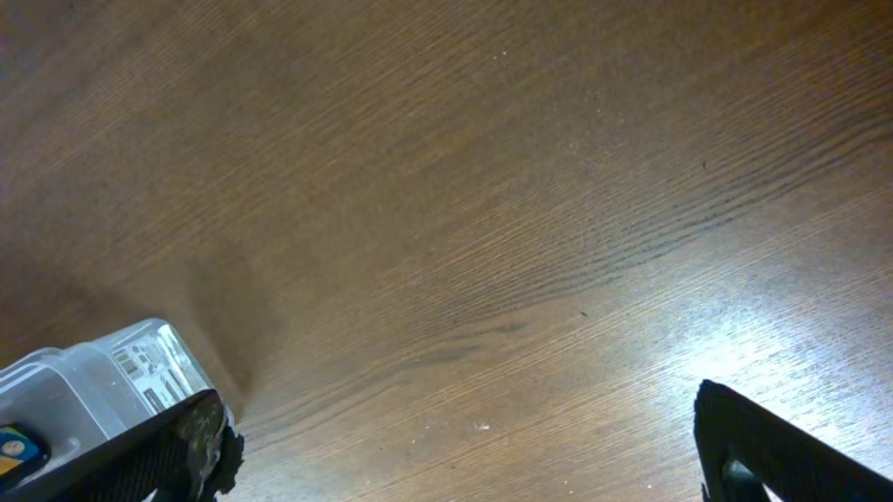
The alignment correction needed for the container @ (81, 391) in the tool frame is 8.4 inches left and 4.5 inches down.
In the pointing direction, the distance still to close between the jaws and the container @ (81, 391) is 5.2 inches.
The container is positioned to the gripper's left.
